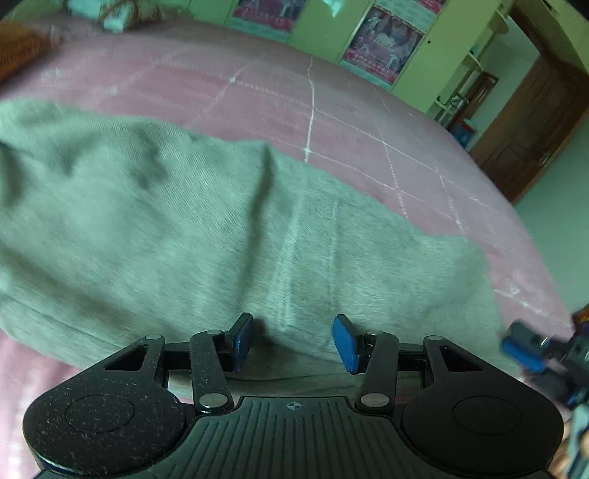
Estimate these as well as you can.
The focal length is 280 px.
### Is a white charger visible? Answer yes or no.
no

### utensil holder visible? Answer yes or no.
no

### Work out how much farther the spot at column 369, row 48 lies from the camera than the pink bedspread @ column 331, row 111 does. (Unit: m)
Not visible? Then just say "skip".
0.873 metres

